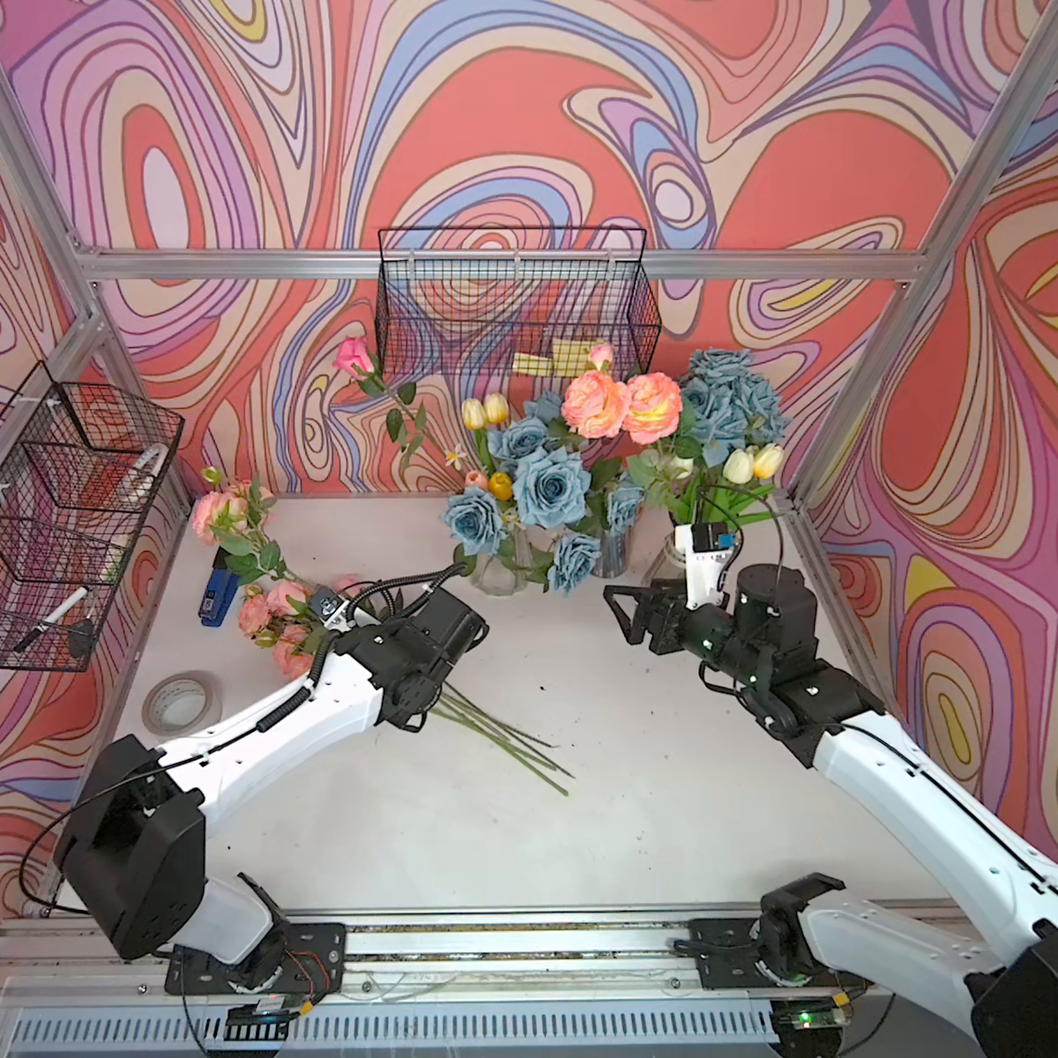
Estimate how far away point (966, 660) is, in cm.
86.3
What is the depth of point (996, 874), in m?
0.434
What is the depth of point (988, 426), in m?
0.825
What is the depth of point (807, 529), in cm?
124.6
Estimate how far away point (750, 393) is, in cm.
81.8
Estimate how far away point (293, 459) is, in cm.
120.0
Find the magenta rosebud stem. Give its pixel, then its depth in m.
(354, 357), 0.836 m
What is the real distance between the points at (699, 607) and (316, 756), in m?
0.419
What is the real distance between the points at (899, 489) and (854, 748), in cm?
65.7
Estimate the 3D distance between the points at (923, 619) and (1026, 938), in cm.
64.0
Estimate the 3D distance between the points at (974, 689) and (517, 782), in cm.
61.6
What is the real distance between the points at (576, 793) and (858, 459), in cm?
75.0
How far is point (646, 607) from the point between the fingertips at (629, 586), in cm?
10.0
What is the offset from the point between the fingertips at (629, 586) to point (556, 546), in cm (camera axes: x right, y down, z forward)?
-9.0, -4.9, -1.4
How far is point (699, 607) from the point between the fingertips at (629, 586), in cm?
11.0
